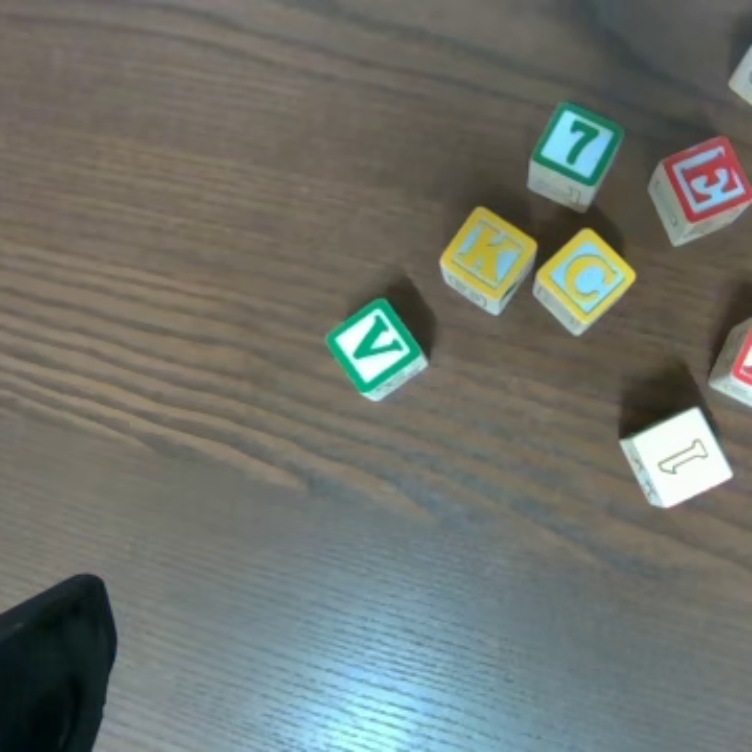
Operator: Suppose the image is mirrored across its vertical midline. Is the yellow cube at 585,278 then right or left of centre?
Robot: left
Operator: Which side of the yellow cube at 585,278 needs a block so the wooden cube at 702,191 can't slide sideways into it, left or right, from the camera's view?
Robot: right
